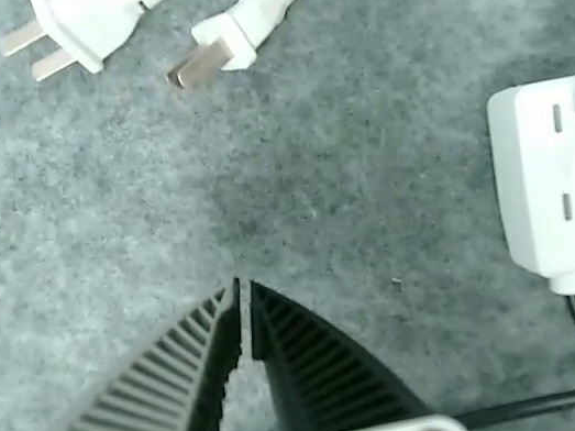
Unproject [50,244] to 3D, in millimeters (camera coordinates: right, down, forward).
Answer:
(-70, 9, 150)

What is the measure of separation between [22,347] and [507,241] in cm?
14.6

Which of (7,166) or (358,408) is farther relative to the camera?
(7,166)

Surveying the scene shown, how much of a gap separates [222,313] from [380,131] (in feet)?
0.209

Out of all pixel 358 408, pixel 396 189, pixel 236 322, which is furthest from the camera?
pixel 396 189

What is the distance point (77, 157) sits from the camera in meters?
0.146

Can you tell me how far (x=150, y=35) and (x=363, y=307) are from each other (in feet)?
0.316

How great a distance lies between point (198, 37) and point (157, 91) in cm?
1.9

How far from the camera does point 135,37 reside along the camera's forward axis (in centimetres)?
13.9

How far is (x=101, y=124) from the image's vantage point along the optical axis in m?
0.144

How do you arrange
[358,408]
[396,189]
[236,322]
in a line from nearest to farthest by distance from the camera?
1. [358,408]
2. [236,322]
3. [396,189]

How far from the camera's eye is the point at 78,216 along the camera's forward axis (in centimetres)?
14.8

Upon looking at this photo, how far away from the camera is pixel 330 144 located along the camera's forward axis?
0.442 ft

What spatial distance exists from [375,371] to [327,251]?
1.99 inches

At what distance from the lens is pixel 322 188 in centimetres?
13.7

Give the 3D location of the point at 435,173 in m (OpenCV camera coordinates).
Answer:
(0.040, -0.011, 0.132)

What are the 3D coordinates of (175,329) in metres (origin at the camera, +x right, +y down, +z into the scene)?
(-0.023, 0.023, 0.103)

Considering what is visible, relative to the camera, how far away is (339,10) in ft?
0.428

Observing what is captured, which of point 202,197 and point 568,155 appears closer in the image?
point 568,155

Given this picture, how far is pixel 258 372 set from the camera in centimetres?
14.3

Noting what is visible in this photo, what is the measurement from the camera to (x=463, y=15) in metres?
0.126

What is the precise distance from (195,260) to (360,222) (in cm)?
4.9
